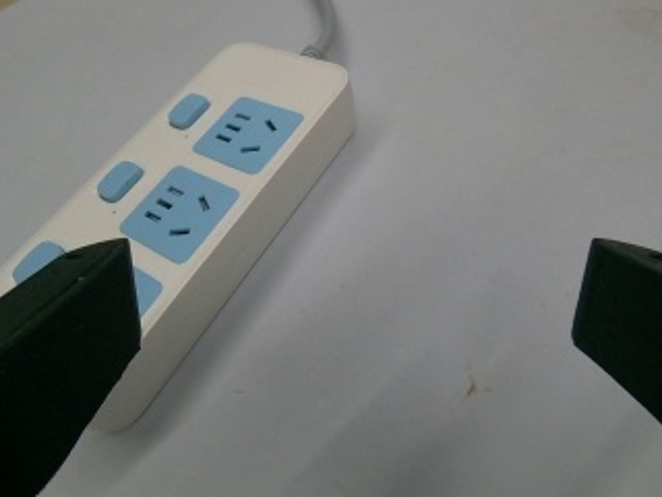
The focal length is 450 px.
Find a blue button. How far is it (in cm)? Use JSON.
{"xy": [123, 177], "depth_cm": 17.3}
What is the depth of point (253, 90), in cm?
19.0
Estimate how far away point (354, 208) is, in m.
0.185
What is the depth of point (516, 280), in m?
0.158
